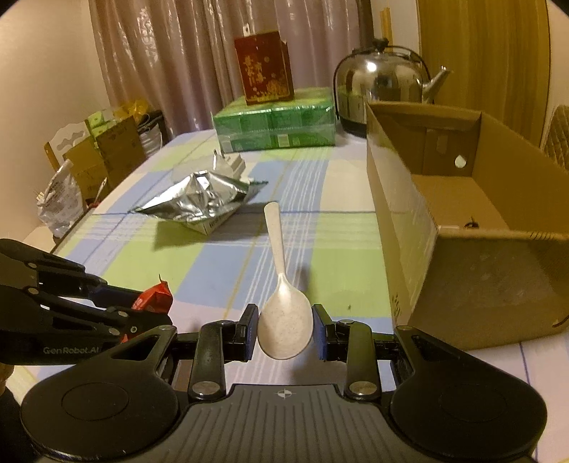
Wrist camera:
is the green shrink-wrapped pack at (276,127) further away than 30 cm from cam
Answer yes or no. yes
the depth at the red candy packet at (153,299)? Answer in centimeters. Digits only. 17
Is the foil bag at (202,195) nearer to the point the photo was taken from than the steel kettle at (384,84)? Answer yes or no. yes
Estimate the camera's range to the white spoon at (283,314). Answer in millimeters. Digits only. 138
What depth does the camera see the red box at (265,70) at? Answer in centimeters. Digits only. 52
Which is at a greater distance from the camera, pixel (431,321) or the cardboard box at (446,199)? cardboard box at (446,199)
